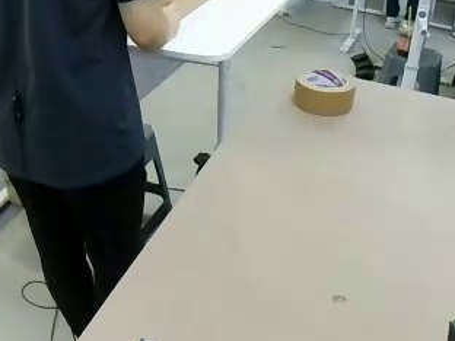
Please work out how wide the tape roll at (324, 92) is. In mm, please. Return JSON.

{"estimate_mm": 108}

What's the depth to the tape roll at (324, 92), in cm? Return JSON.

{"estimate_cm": 89.2}

